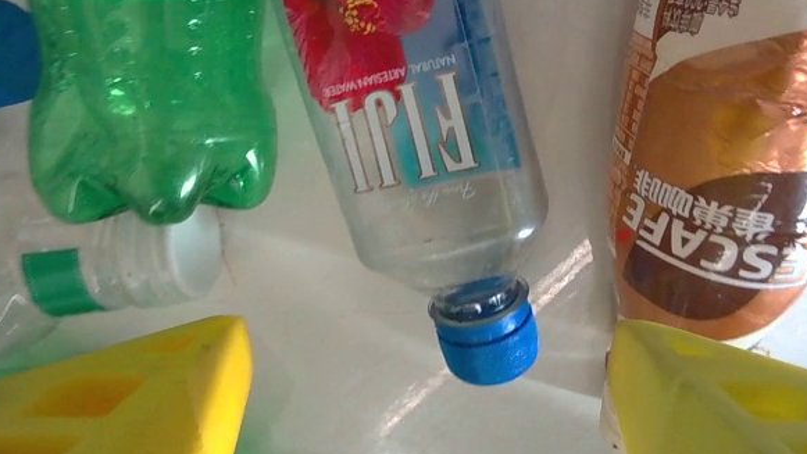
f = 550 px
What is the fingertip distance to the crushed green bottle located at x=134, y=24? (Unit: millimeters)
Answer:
about 100 millimeters
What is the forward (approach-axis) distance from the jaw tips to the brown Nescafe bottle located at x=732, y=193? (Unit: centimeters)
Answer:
about 3.6 centimeters
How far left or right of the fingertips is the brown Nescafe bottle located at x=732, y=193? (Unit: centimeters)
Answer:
right: 6.8 centimeters
